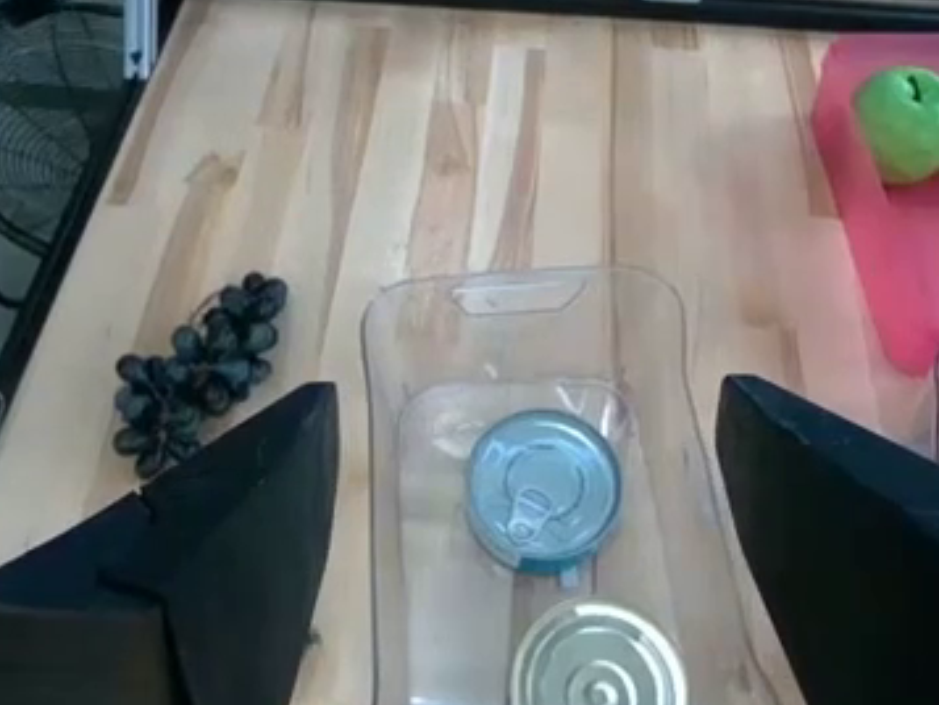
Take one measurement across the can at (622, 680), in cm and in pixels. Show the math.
True size ≈ 8.2 cm
Edges: (511, 680), (685, 680)
Size in the image = 685 − 511 = 174 px
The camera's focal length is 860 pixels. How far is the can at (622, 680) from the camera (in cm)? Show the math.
Distance from the camera = focal length × true size / size in the image = 860 × 8.2 / 174 = 40.5 cm
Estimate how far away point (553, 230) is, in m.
0.607
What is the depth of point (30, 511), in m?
0.490
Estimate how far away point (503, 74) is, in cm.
69.5
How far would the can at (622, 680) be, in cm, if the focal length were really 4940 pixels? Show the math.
Distance from the camera = focal length × true size / size in the image = 4940 × 8.2 / 174 = 232.8 cm
